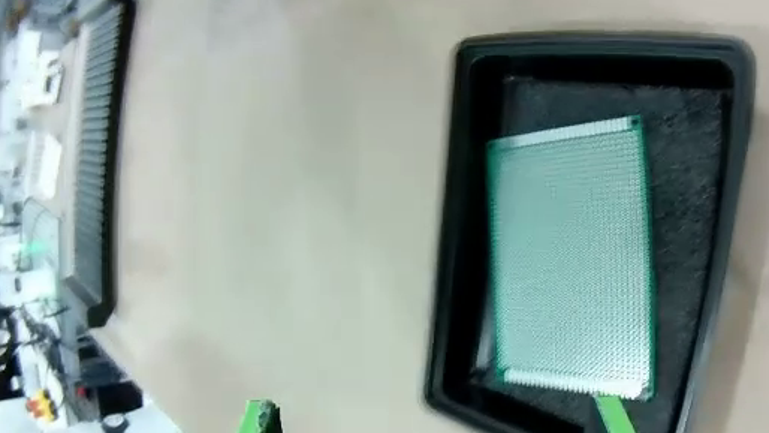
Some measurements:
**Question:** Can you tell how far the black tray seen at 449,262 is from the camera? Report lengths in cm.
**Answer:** 26.0 centimetres

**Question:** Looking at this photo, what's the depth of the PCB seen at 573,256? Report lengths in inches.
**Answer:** 9.4 inches

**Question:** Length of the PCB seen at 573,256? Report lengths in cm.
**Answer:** 12.3 centimetres

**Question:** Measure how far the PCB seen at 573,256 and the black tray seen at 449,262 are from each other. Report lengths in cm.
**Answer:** 6.0 centimetres

